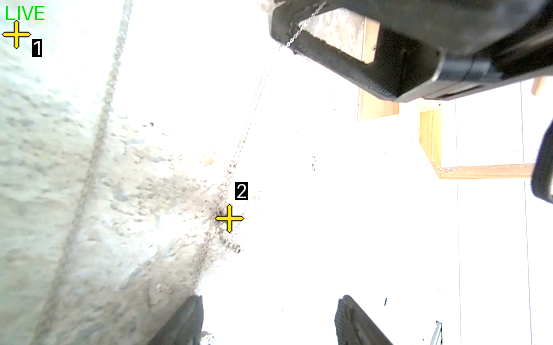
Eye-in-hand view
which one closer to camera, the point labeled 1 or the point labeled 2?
The point labeled 1
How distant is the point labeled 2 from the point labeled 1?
About 9.0 centimeters
